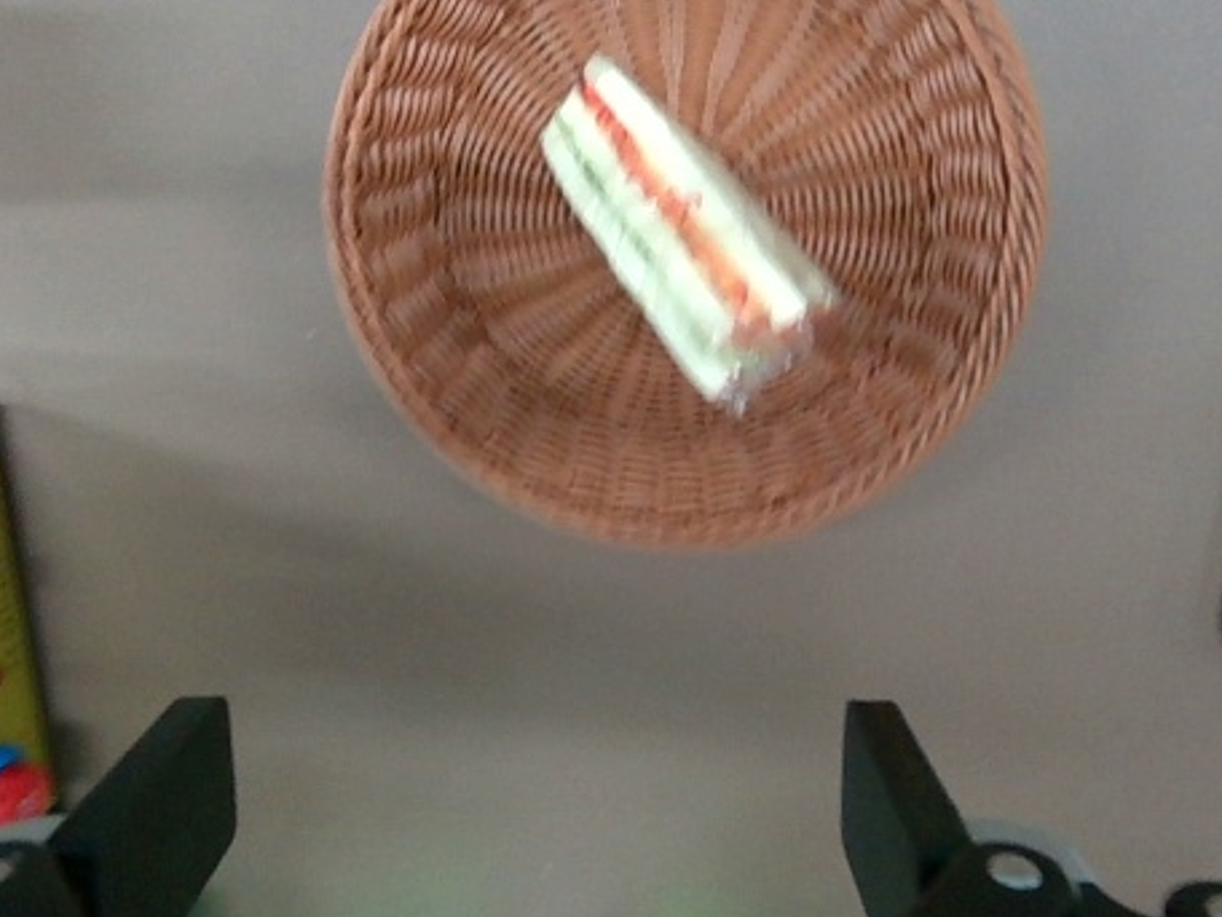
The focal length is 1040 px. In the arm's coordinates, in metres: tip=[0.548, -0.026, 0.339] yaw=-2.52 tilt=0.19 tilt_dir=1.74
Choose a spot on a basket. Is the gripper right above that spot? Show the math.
Basket: pixel (939, 371)
Spot straight below the gripper: (638, 313)
Offset right in the image ≈ 0.126 m
Offset up in the image ≈ -0.044 m
Image right, in the arm's axes = (cos(yaw), sin(yaw)) = (cos(-2.52), sin(-2.52)) = (-0.813, -0.582)
Image up, in the arm's axes = (-sin(yaw), cos(yaw)) = (0.582, -0.813)
Move = offset right × image right + offset up × image up = 0.126 × (-0.813, -0.582) + (-0.044) × (0.582, -0.813) = (-0.128, -0.038) m
New position = tip + move = (0.548, -0.026) + (-0.128, -0.038) = (0.420, -0.064) m
Distance to move = √((-0.128)² + (-0.038)²) = 0.134 m
Lined up (within 0.02 m)? 0.134 ≥ 0.02, so no
